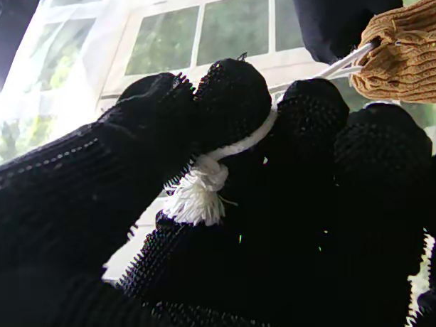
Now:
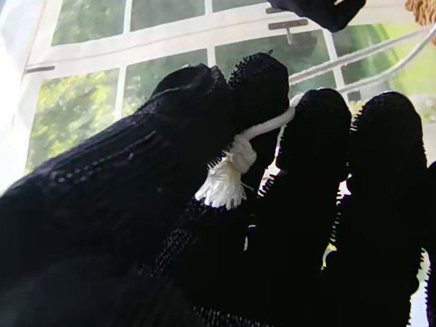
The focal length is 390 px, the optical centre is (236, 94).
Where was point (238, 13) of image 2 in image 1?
[301, 53]
